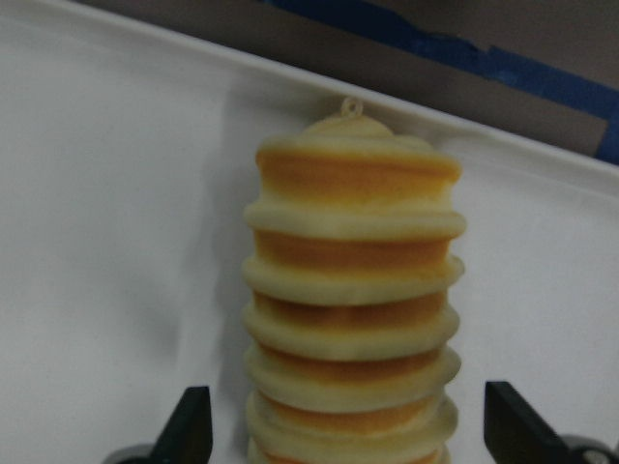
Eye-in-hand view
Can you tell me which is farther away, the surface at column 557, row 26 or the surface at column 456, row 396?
the surface at column 456, row 396
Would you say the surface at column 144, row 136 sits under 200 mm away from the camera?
yes
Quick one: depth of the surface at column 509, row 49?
about 143 mm
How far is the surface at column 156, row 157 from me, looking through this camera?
about 149 mm
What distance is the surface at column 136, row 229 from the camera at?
about 154 mm
